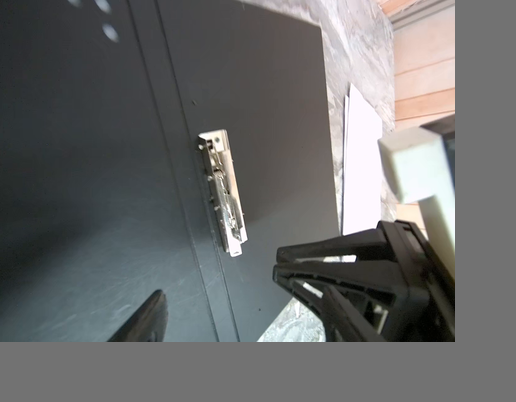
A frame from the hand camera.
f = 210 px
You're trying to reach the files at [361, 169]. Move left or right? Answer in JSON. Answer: {"result": "right"}
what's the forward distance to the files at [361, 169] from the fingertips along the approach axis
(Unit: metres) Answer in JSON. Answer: {"result_m": 0.320}
